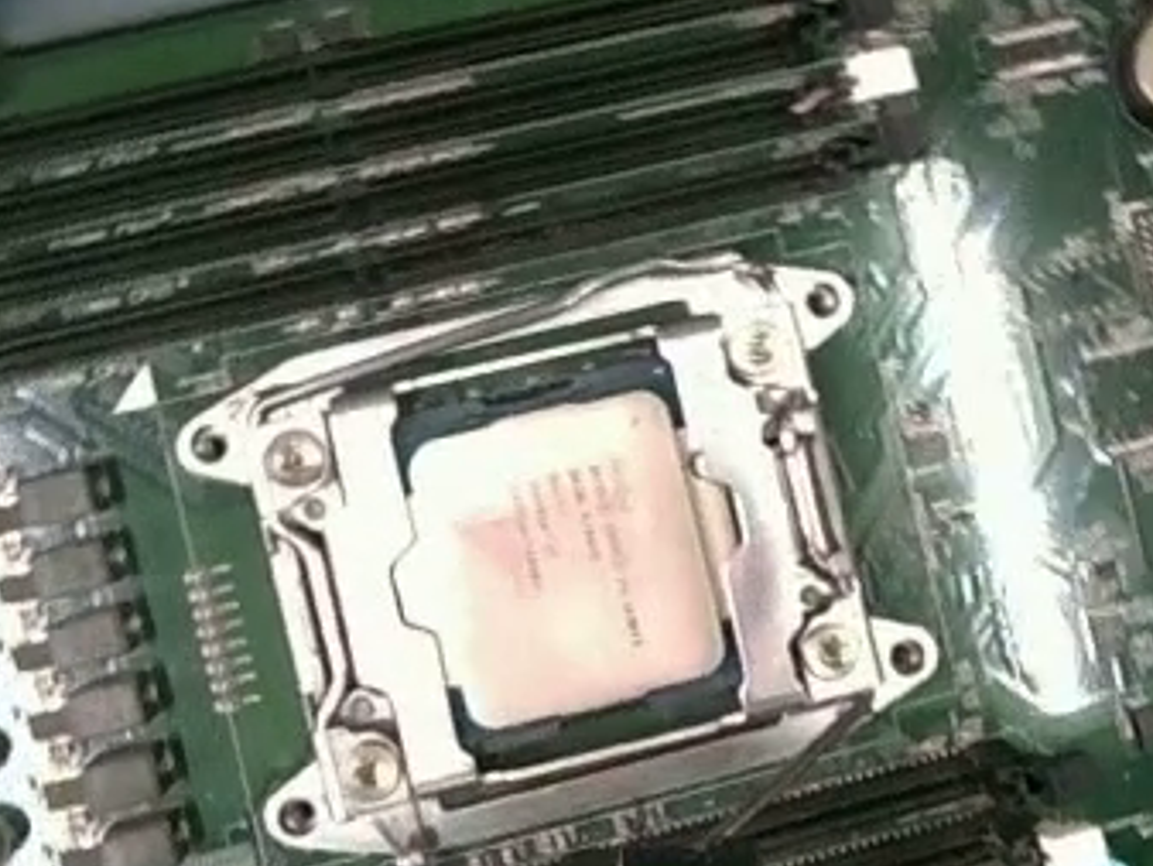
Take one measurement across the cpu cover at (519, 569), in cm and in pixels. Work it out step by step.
Actual size: about 8.3 cm
Endpoints: (284, 628), (835, 492)
Size in the image = sqrt((835 - 284)^2 + (628 - 492)^2) = 568 px
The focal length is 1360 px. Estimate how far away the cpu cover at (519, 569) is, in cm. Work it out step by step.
Distance = focal length * actual size / size in the image = 1360 * 8.3 / 568 = 19.9 cm
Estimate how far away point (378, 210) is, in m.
0.200
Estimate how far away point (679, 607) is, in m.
0.197
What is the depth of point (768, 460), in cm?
20.1
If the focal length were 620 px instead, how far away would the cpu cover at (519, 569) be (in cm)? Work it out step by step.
Distance = focal length * actual size / size in the image = 620 * 8.3 / 568 = 9.1 cm
